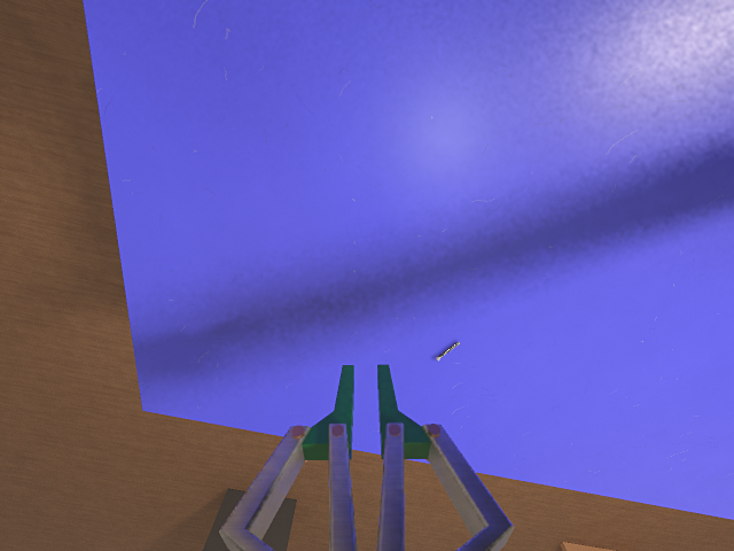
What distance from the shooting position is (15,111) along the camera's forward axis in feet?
2.816

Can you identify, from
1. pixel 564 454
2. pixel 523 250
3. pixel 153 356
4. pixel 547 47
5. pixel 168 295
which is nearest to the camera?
pixel 547 47

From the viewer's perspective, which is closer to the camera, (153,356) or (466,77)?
(466,77)

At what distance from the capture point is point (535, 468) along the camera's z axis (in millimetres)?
341

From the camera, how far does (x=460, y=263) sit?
0.731 ft

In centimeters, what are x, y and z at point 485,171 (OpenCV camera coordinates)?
(7.9, -6.9, 19.2)

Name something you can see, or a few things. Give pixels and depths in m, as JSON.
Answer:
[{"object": "bolt", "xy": [447, 351], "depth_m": 0.259}]

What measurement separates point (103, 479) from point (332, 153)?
8.452 ft

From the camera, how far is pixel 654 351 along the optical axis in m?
0.257

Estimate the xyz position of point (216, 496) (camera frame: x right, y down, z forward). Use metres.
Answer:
(-0.943, 1.380, 1.812)

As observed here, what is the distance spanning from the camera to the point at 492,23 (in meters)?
0.157

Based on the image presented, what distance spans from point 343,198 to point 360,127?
1.78 inches

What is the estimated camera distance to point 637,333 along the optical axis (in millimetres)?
249

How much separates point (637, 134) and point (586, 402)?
9.62 inches

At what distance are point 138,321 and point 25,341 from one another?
5.436ft

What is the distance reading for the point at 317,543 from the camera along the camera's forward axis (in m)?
2.067

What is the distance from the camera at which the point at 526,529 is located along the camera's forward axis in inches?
74.92

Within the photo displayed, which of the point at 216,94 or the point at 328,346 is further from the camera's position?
the point at 328,346
